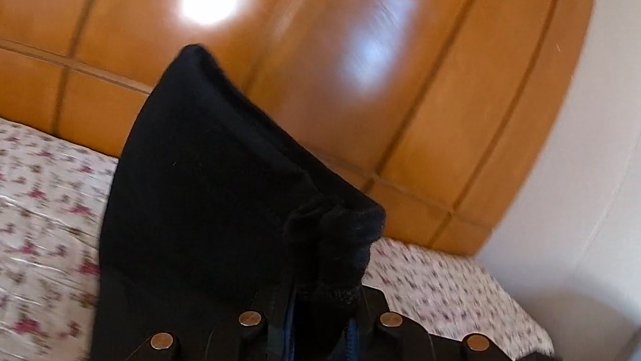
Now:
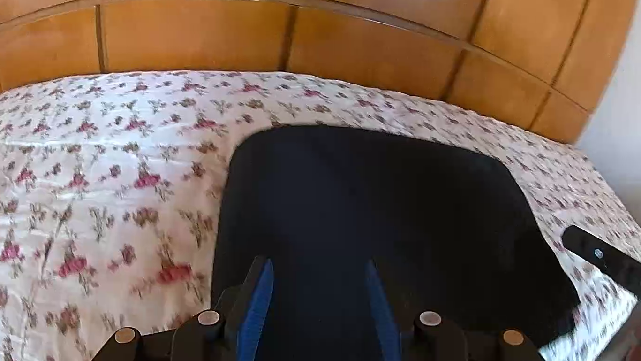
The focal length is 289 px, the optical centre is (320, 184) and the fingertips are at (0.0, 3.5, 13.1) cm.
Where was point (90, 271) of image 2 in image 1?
[42, 335]
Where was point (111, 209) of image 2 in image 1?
[58, 285]
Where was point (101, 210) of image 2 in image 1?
[49, 283]
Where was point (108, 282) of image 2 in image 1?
[59, 349]
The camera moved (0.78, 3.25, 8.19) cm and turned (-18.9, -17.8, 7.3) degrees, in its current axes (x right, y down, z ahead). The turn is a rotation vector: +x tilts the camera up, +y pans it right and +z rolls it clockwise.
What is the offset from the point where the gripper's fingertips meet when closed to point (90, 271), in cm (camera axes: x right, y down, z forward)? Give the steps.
Same point in image 1: (42, 335)
Lens distortion: too large to triangulate
Estimated depth ≈ 17.6 cm
Right of the camera ≈ -19.1 cm
Down from the camera ≈ 7.2 cm
From the fingertips = (right, down, depth) - fingertips = (-19.1, 7.2, 17.6) - (0.0, 3.5, 13.1) = (-19.1, 3.7, 4.5) cm
If I closed now, would that point be between the fingertips? no
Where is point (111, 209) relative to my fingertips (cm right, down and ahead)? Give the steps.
Same point in image 1: (58, 285)
Lens distortion: too large to triangulate
Estimated depth ≈ 22.7 cm
Right of the camera ≈ -20.3 cm
Down from the camera ≈ 2.4 cm
From the fingertips = (right, down, depth) - fingertips = (-20.3, 2.4, 22.7) - (0.0, 3.5, 13.1) = (-20.3, -1.1, 9.6) cm
If I closed now, would that point be between the fingertips? no
